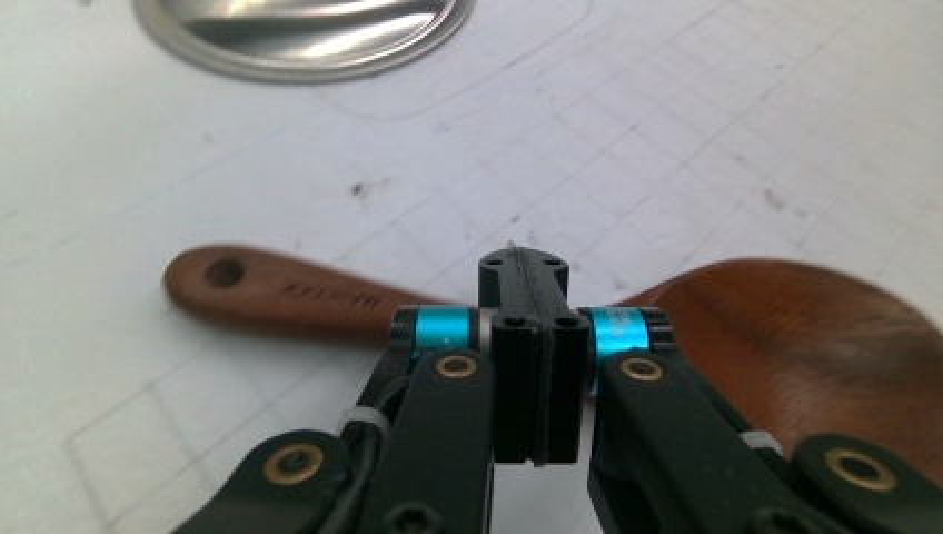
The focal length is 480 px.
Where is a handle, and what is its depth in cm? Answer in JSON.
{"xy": [250, 290], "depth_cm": 12.6}
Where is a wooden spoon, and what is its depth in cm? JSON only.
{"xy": [810, 348], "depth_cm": 12.9}
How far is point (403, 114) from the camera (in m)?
0.181
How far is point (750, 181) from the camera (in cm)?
17.7
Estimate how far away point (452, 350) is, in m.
0.070
